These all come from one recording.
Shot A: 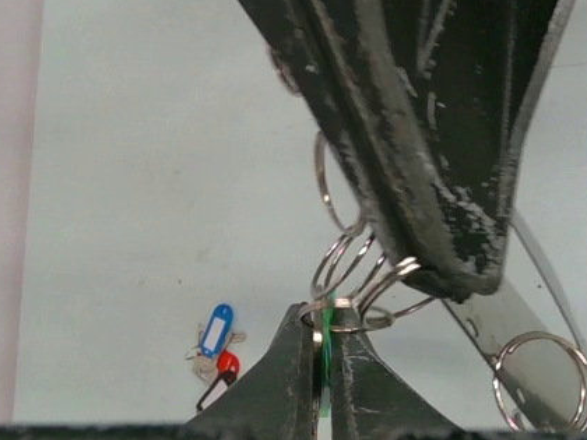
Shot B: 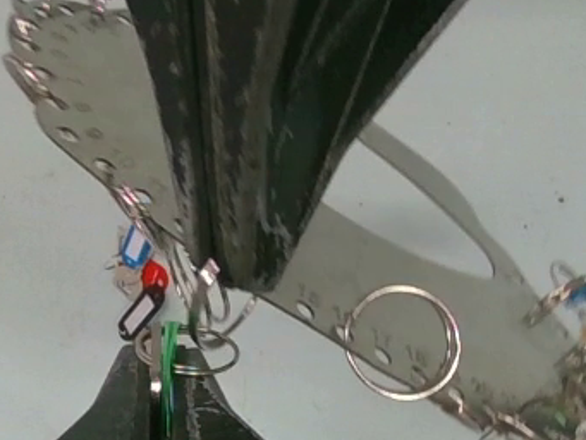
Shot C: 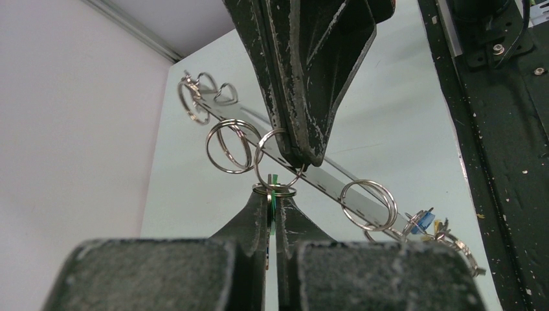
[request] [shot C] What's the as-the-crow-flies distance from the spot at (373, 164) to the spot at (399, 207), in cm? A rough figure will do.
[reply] 7 cm
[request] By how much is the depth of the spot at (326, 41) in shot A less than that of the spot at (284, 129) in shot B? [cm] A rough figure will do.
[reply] 2 cm
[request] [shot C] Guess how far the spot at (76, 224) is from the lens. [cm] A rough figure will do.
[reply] 59 cm
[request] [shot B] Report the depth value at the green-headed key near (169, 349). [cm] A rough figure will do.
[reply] 13 cm
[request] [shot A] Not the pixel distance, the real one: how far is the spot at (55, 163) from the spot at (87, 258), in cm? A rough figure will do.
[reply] 13 cm
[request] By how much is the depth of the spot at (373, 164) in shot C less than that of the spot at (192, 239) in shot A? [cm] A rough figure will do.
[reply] 14 cm
